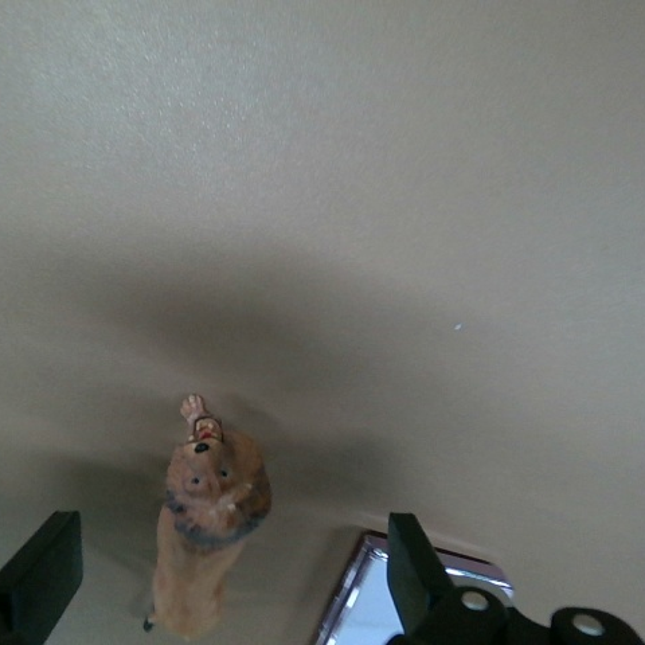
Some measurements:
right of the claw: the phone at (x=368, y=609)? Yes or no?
Yes.
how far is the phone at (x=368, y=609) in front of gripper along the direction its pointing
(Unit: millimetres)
67
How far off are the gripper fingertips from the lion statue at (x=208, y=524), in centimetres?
1.3
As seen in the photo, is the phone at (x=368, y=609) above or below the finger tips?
Below.
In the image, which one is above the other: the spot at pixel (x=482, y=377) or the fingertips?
The spot at pixel (x=482, y=377).
